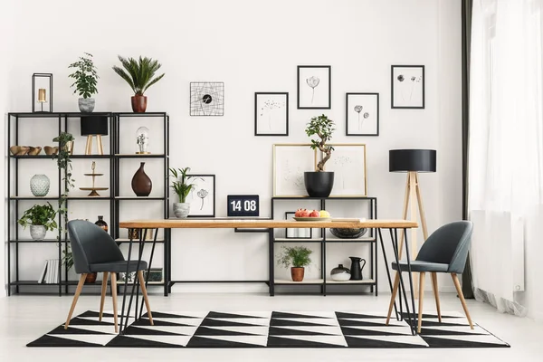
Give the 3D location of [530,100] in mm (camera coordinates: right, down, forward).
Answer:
(2065, -645, 4891)

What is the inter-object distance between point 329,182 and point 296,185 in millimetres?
424

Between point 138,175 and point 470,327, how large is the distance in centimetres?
348

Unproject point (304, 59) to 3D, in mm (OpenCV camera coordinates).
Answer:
(350, -1290, 6508)

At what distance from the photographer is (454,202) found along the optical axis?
6445 millimetres

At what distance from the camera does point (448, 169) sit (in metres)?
6.46

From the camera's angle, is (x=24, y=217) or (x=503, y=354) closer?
(x=503, y=354)

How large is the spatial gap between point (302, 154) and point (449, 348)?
9.76ft

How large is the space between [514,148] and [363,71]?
6.51ft

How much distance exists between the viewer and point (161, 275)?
623 cm

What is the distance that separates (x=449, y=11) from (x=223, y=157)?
283 centimetres

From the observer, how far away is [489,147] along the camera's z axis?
5.50 metres

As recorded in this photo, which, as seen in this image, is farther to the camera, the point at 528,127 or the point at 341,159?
the point at 341,159

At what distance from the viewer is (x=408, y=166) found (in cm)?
591

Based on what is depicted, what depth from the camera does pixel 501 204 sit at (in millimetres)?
5316

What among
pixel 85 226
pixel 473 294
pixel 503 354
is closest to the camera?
pixel 503 354

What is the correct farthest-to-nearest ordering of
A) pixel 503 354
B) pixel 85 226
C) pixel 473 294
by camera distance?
1. pixel 473 294
2. pixel 85 226
3. pixel 503 354

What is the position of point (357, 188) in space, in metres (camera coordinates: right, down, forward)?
(0.89, 0.08, 6.43)

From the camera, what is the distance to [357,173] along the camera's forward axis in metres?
6.45

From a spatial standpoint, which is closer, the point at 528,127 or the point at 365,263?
the point at 528,127

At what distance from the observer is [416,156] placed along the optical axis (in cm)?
590

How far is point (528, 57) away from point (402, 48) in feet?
5.90

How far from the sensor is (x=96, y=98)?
6.49 metres
